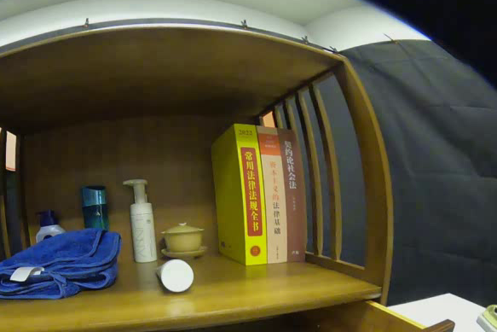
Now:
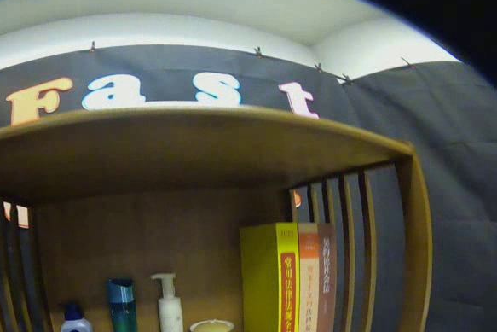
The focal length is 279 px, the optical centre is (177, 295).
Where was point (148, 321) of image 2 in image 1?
[121, 227]
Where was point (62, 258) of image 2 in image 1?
[44, 175]
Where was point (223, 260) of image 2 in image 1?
[196, 175]
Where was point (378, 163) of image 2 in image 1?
[320, 73]
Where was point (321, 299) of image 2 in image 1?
[289, 196]
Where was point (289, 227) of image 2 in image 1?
[248, 127]
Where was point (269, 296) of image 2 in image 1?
[235, 193]
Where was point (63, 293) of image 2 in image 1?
[41, 204]
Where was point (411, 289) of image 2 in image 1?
[369, 162]
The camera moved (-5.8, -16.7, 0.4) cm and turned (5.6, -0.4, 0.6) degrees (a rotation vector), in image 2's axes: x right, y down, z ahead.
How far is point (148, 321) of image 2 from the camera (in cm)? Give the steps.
Match in image 1: (121, 227)
Lens distortion: too large to triangulate
Depth by eye ~ 60.9 cm
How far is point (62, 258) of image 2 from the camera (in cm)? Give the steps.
Match in image 1: (44, 175)
Lens distortion: too large to triangulate
Depth by eye ~ 55.8 cm
